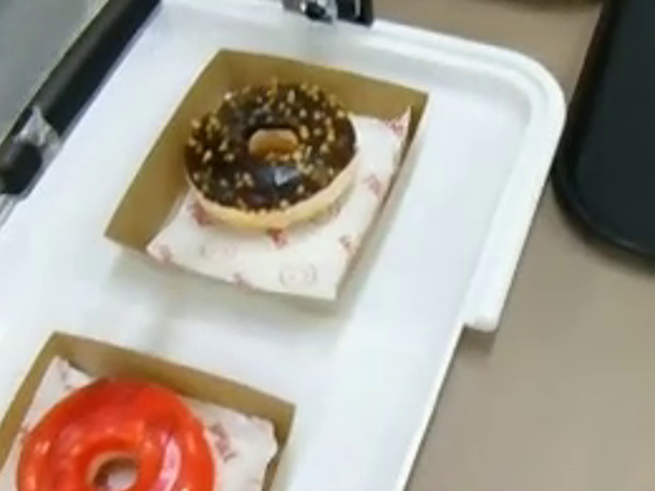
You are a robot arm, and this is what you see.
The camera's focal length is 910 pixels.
To fit around the chocolate-iced donut located at (268,154), the fingers should spread 92 millimeters.
Looking through the camera, the chocolate-iced donut located at (268,154) is about 479 millimeters away.
